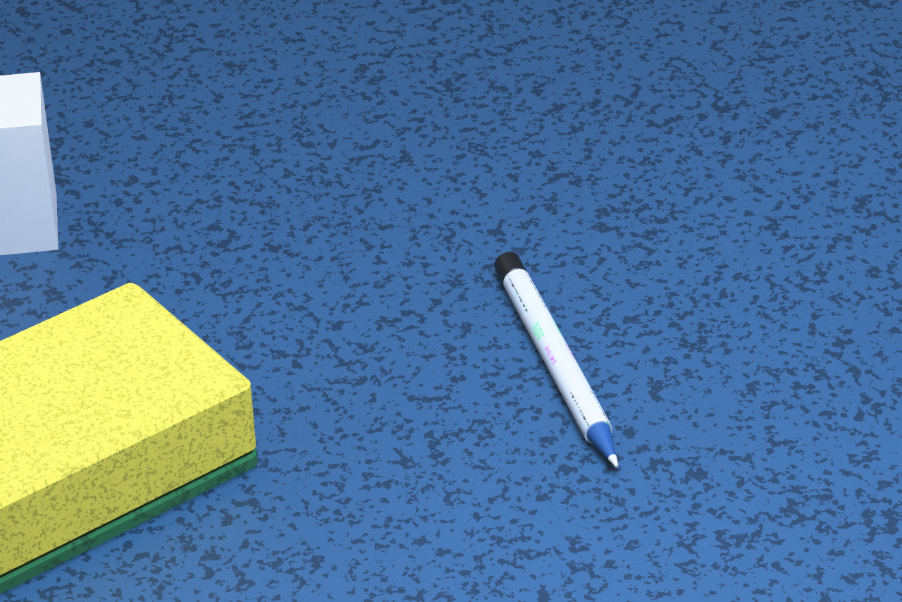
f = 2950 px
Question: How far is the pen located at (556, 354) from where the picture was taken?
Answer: 95.8 centimetres

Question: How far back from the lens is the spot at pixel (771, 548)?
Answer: 89.5 centimetres

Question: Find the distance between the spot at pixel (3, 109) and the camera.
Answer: 100.4 centimetres

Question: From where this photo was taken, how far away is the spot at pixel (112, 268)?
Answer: 101.8 centimetres

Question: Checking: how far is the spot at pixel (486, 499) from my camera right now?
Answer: 91.6 centimetres

